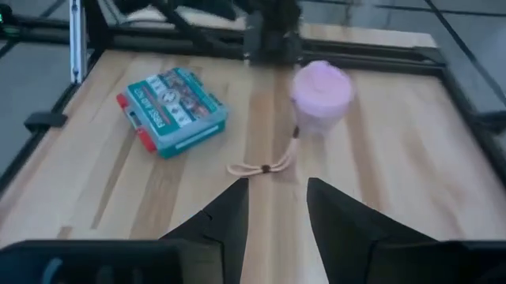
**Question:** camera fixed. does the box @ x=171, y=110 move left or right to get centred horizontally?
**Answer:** Right.

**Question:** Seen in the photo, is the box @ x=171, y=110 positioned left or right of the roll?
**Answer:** Left.

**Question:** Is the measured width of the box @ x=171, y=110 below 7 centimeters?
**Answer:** Nope.

